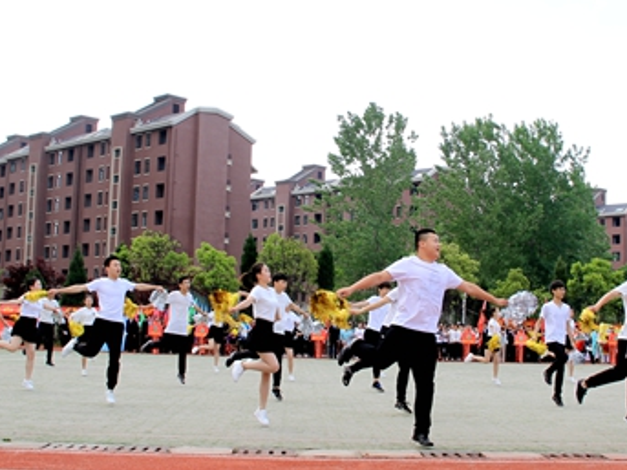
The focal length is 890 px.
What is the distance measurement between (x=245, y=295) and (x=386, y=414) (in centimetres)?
273

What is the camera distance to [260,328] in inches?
445

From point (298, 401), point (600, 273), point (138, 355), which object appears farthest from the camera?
point (600, 273)

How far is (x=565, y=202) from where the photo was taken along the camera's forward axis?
215ft

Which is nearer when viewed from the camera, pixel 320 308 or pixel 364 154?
pixel 320 308

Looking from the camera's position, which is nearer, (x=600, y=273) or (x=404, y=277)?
(x=404, y=277)

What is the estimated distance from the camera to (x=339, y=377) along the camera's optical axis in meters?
22.3

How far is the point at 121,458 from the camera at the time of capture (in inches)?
318

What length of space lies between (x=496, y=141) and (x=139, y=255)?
95.3ft

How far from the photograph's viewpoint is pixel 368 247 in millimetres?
61532

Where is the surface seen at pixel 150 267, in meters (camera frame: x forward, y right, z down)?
(70.34, -12.65, 2.56)

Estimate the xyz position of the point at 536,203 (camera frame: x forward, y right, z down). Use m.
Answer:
(65.10, 16.48, -2.29)

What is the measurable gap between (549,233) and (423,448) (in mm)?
59081

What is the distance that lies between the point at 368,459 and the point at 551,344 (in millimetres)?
8484

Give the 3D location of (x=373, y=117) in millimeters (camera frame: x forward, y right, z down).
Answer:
(63803, 4346, -8407)

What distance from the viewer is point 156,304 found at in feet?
61.9

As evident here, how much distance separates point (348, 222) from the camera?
6323 centimetres

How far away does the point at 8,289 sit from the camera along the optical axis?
2757 inches

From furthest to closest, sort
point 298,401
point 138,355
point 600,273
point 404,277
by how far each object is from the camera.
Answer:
point 600,273, point 138,355, point 298,401, point 404,277

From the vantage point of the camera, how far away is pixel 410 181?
64611 millimetres

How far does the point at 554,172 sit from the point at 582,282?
34.0ft

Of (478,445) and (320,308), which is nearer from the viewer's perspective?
(478,445)

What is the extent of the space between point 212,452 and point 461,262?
5182 centimetres
